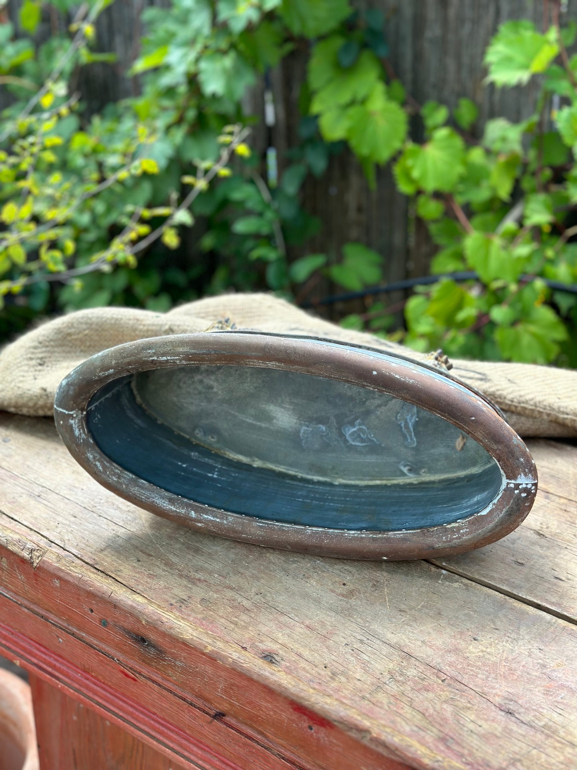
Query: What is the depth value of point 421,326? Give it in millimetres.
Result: 1275 mm.
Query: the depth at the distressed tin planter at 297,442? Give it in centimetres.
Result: 70.9 cm.
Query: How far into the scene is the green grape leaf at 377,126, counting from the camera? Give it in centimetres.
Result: 126.2 cm.
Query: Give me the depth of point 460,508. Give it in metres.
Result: 0.669 m.
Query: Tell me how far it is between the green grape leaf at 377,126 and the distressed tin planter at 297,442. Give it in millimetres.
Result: 659 mm.
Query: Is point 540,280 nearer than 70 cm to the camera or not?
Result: No.
